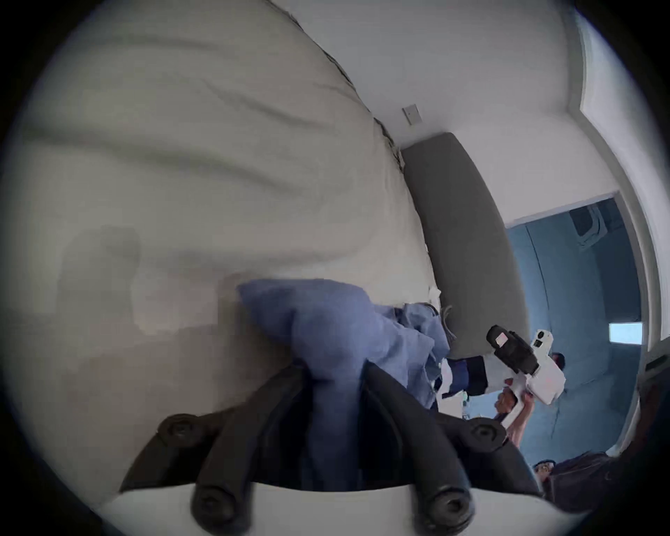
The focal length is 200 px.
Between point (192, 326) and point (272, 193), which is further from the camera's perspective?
point (272, 193)

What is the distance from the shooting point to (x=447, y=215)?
3.423ft

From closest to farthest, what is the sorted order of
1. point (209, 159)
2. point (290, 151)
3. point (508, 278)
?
1. point (209, 159)
2. point (290, 151)
3. point (508, 278)

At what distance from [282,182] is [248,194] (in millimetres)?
43

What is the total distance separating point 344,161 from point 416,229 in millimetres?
643

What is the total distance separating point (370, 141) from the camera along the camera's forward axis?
0.561m

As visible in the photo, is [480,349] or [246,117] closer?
[246,117]

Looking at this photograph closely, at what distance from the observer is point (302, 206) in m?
0.172

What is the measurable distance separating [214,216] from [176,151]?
0.160ft

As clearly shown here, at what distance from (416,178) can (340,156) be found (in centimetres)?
116.7

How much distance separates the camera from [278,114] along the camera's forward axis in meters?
0.173

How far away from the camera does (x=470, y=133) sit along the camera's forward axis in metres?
1.065

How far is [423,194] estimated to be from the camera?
3.810ft

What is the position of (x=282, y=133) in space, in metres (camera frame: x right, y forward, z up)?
(-0.055, 0.171, 0.141)

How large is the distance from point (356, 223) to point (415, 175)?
124.5cm

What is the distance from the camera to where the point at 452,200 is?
103.6 cm

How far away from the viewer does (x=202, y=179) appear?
9.3cm

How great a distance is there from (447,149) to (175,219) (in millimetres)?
1589

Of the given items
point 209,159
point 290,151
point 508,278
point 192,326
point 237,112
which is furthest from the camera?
point 508,278

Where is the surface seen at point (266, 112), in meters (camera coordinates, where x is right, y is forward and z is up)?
(-0.070, 0.155, 0.161)

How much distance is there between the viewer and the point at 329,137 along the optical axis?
27.8cm

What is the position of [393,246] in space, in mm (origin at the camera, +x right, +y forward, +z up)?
(127, 419, 49)

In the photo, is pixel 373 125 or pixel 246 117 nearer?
pixel 246 117
